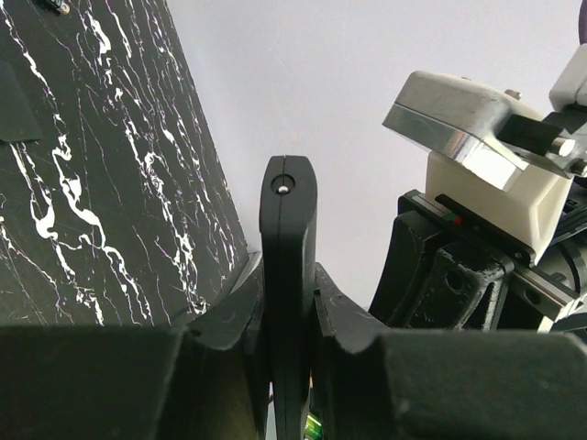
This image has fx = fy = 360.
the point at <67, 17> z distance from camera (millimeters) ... 338
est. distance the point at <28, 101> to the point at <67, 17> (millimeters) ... 124
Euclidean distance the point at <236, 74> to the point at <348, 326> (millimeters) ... 701
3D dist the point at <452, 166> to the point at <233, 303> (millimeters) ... 113
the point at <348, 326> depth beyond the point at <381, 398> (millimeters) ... 43
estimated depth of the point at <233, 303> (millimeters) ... 97
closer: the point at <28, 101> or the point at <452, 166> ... point at <452, 166>
